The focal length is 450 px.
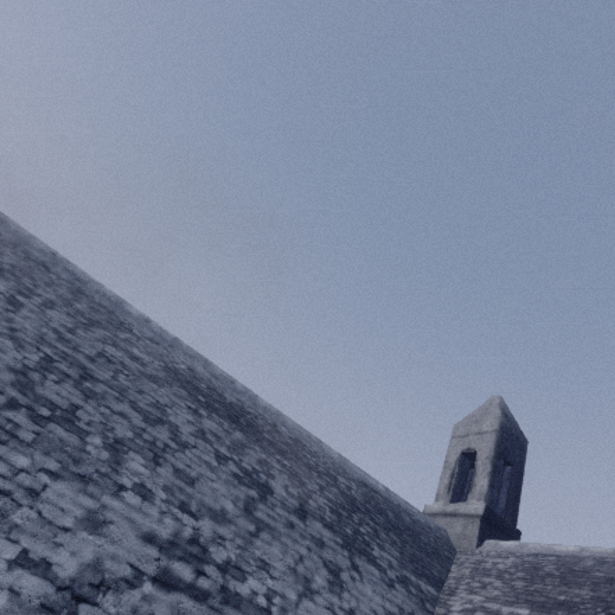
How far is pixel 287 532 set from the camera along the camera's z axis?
6270mm

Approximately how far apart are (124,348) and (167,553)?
3561 mm

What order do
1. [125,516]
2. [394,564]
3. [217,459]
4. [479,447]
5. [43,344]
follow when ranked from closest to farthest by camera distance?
[125,516]
[43,344]
[217,459]
[394,564]
[479,447]

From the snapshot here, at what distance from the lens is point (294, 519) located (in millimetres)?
6610

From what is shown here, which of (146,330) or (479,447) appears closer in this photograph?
(146,330)

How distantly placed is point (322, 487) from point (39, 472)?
185 inches

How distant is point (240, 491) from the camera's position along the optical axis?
631 centimetres

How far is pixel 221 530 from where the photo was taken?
548 centimetres

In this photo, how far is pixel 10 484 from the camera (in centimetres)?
426

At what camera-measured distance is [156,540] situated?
478cm

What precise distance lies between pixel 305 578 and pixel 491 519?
5.98 meters

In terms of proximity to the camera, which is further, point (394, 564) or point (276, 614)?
point (394, 564)

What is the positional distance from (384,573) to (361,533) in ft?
2.29

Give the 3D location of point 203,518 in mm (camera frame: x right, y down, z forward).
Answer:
(-1120, 2374, 5452)

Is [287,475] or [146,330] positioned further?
[146,330]

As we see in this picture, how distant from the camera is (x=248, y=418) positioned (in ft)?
27.3

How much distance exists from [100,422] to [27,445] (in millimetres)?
997

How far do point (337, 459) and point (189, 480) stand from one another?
429 centimetres

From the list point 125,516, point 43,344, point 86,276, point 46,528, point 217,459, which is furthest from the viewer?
point 86,276

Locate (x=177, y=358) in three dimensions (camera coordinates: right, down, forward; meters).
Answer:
(-2.24, 0.87, 8.40)

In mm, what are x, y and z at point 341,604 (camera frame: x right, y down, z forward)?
(482, 3687, 5844)

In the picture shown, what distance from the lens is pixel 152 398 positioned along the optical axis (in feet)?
22.3

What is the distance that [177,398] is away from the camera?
726 cm
